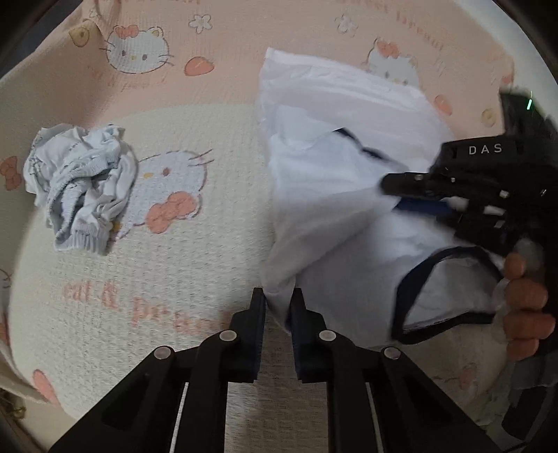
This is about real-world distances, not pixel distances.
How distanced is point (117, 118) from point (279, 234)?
364 millimetres

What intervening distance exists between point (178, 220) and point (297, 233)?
0.098 m

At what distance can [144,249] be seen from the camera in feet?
0.487

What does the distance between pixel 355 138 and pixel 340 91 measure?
0.168 meters

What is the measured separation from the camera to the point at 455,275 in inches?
5.50

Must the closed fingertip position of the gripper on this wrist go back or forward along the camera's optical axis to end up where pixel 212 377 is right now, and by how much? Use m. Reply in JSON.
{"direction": "back", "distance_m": 0.077}

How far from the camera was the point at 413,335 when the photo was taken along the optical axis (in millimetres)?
114

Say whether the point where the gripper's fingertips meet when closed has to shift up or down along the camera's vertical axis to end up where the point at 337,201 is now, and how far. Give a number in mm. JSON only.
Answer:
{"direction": "up", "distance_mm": 61}

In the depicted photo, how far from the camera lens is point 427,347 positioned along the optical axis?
0.391 ft

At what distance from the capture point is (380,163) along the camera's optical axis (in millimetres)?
187

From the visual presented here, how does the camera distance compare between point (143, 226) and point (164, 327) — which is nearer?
point (164, 327)

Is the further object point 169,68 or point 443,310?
point 169,68

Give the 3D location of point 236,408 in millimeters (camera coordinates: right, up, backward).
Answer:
(-26, -109, -101)

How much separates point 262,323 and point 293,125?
0.190 metres

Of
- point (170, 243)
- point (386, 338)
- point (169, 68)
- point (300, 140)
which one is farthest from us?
point (169, 68)

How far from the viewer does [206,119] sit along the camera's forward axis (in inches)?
9.28

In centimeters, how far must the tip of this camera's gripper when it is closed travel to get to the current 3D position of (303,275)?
2.1

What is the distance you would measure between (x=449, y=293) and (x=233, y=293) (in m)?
0.177

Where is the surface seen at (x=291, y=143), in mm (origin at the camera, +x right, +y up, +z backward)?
(14, 87, -186)

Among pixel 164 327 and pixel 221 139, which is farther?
pixel 221 139

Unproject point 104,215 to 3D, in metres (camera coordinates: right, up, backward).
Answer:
(-0.152, 0.018, -0.143)

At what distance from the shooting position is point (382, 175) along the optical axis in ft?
0.560

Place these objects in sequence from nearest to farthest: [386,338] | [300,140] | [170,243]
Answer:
[386,338] < [170,243] < [300,140]

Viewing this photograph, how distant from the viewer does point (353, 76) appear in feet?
1.047

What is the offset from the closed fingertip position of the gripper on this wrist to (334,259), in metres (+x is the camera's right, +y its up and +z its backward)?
(0.040, 0.019, -0.012)

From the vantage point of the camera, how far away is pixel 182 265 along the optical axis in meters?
0.145

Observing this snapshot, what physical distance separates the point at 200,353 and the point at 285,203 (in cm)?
12.0
